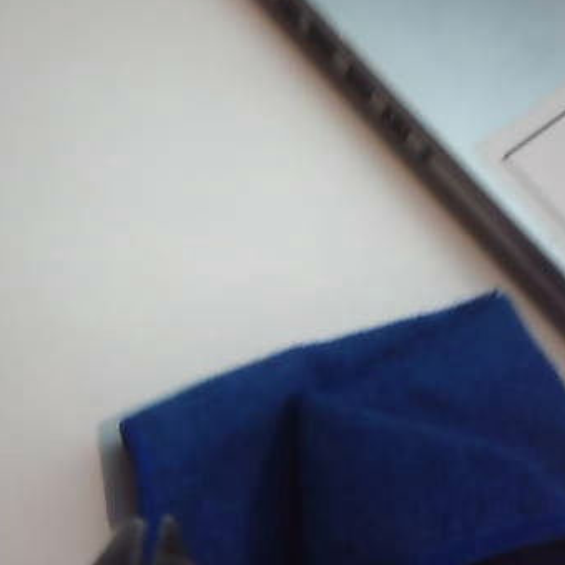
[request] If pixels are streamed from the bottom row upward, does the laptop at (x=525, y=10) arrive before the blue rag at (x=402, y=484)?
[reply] No.
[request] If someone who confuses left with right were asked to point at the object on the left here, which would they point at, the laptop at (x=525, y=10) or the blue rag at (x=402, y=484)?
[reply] The laptop.
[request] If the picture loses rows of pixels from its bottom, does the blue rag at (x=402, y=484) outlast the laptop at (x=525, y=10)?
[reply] No.
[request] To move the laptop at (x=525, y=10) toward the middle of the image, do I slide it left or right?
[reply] Left.
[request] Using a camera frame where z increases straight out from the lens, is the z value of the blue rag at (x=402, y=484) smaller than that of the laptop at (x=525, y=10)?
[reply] Yes.
